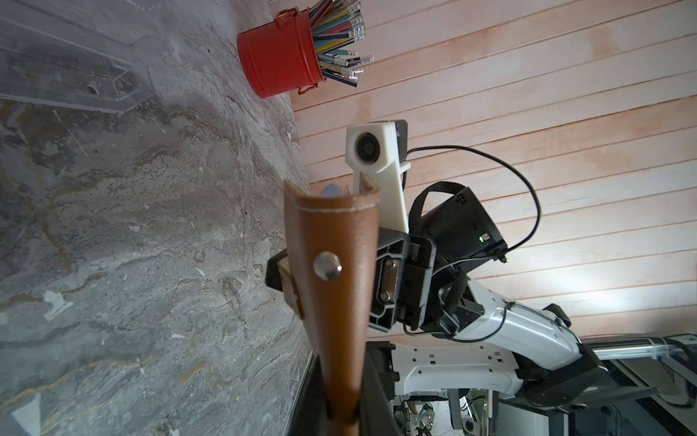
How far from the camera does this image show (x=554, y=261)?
0.685 meters

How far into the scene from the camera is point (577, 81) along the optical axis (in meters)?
0.576

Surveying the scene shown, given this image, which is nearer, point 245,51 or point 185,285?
point 185,285

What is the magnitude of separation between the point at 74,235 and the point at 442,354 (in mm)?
466

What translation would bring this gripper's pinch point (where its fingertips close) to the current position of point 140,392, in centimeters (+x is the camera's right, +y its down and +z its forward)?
(-13.4, 5.4, 6.9)

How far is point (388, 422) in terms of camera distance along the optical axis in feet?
0.199

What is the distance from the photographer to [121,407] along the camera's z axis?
0.152 metres

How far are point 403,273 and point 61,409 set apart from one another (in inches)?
8.14

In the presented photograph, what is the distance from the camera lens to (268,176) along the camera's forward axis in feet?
1.328

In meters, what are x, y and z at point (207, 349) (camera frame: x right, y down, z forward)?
(-0.124, 0.107, 0.225)

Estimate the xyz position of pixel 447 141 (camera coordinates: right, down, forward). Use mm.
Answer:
(279, -206, 643)

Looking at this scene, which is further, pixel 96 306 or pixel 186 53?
pixel 186 53

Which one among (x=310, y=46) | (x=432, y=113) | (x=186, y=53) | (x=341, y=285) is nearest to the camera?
(x=341, y=285)

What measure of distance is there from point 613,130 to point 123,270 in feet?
3.098

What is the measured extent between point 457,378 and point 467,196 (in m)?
0.304

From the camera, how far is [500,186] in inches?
25.75

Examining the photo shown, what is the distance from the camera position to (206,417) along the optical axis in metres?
0.212

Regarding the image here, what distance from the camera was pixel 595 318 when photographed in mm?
709

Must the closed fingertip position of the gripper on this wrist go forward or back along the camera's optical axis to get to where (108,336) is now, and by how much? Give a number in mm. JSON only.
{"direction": "forward", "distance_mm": 56}

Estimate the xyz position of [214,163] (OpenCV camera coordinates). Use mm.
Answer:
(-144, -65, 276)

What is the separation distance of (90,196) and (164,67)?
0.465 ft

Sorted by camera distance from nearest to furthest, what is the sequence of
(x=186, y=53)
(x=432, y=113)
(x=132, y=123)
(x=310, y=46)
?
(x=132, y=123)
(x=186, y=53)
(x=310, y=46)
(x=432, y=113)

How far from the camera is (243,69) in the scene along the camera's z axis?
0.377 m

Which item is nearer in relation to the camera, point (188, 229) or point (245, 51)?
point (188, 229)

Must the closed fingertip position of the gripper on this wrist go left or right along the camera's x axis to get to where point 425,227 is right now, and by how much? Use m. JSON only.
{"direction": "right", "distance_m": 0.085}

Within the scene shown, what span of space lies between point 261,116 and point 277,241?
202 mm

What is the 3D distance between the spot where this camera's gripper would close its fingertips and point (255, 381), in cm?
24.7
